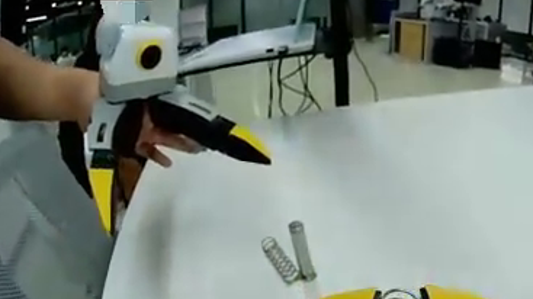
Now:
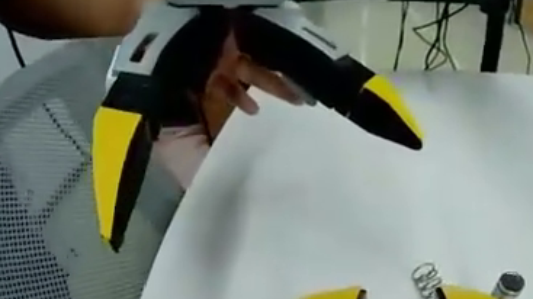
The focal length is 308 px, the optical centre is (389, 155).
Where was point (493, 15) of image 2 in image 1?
[337, 59]
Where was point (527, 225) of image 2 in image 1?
[346, 207]
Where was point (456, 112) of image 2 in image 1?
[304, 143]
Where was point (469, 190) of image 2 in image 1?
[305, 193]
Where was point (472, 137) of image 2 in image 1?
[313, 158]
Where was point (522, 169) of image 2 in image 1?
[348, 173]
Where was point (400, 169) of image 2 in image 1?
[258, 188]
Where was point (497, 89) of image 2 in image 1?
[341, 119]
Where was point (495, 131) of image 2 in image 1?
[332, 151]
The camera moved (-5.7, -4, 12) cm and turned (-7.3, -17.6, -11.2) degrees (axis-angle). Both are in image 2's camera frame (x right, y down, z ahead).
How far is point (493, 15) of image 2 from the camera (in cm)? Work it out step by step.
In image 1: (337, 59)
Lens distortion: too large to triangulate
Depth ≈ 52.1 cm
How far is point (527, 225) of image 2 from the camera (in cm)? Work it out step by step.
In image 1: (346, 207)
Lens distortion: too large to triangulate
Depth ≈ 21.6 cm
